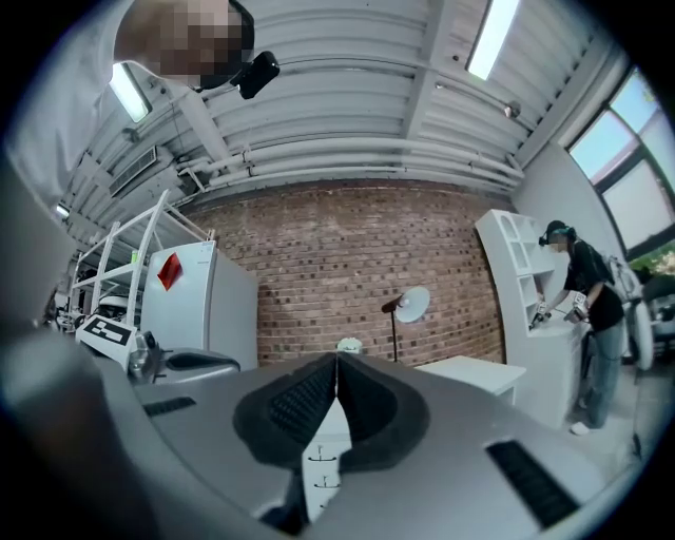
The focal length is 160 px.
Q1. How much distance lies between the lamp at (407, 306) and point (324, 316), point to point? Use centimeters. Leave out the unit.
A1. 69.5

Q2. From this vantage point, how far off is the lamp at (407, 306)? Use centimeters. Leave out the unit.
A2. 55.9

Q3. which of point (299, 184) and point (387, 141) does the camera see from farther away
A3. point (299, 184)

Q4. Estimate how far from the lens point (324, 316) is. Use centimeters. Leave out the unit.
A4. 111.9

Q5. How much distance separates the camera from point (283, 304)? Use centimeters. Leave out the unit.
A5. 114.2

Q6. From where this photo was taken, how far away is point (398, 165)? Use centimeters. Leave out the unit.
A6. 142.5

Q7. Who's farther from the camera here, point (419, 195) or point (264, 284)?
A7. point (419, 195)

